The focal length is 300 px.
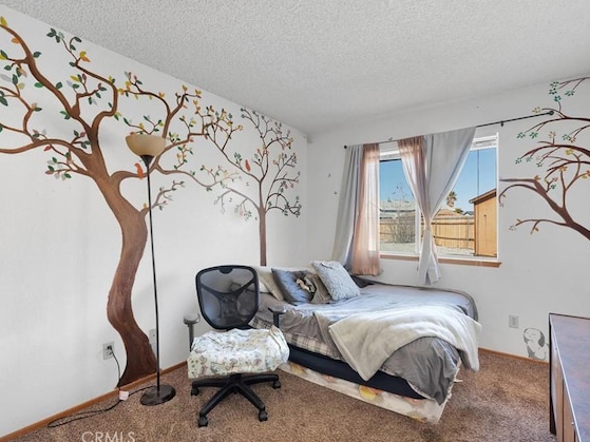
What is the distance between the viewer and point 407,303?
269 cm

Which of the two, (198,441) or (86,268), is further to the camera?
(86,268)

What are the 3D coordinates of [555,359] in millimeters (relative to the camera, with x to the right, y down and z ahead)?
(1350, 716, 1513)

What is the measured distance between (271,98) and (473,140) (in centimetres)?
214

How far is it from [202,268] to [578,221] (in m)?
3.43

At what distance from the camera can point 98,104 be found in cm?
223

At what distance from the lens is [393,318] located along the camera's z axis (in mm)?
2080

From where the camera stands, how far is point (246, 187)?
11.1 ft

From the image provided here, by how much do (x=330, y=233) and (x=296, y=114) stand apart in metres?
1.59

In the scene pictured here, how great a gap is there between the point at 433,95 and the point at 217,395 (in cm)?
326

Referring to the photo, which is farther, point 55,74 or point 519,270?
point 519,270

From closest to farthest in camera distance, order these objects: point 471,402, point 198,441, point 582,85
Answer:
point 198,441, point 471,402, point 582,85

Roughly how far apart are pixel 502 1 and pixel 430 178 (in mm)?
1725

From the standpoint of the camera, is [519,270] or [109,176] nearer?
[109,176]

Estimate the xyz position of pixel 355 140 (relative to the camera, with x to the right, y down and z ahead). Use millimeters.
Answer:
(780, -1036, 3831)

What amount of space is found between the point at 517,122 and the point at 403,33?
1.65m

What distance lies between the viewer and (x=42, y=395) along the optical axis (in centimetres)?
194

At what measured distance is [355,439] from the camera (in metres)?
1.75

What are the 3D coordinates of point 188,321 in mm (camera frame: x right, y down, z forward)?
(-765, 721, 2147)

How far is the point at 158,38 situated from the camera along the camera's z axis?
6.98ft

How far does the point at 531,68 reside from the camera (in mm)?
2439

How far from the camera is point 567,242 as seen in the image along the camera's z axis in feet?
8.53

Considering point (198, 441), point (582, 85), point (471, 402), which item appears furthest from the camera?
point (582, 85)
